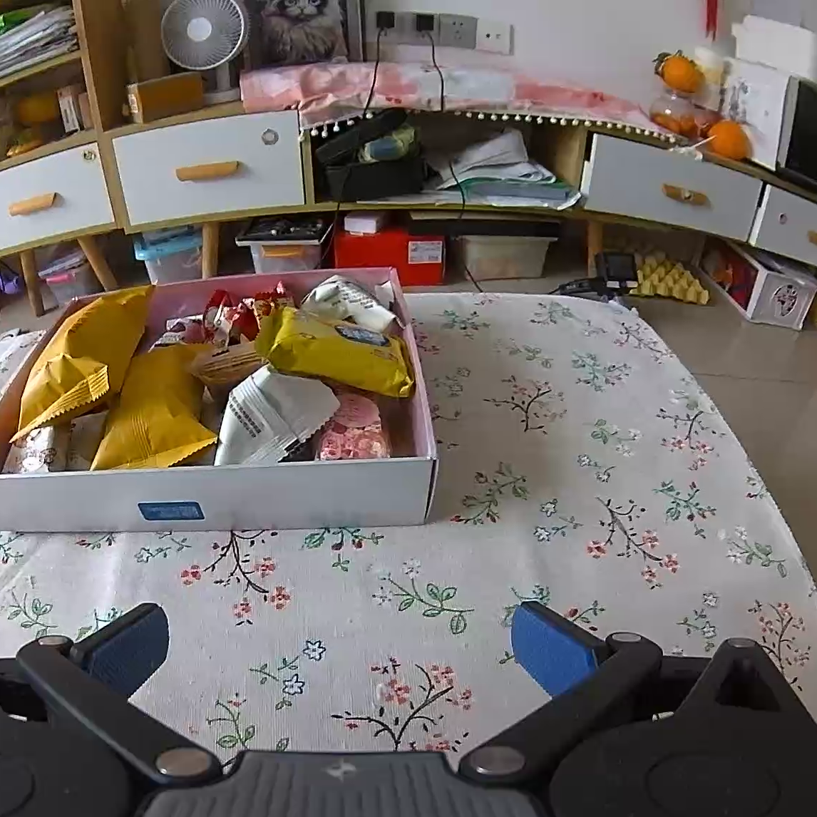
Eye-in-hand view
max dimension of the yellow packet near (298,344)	3.2 in
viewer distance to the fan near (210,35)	29.1 in
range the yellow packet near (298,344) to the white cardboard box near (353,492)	3.2 in
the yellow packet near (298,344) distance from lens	10.3 in
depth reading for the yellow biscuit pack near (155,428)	10.2 in
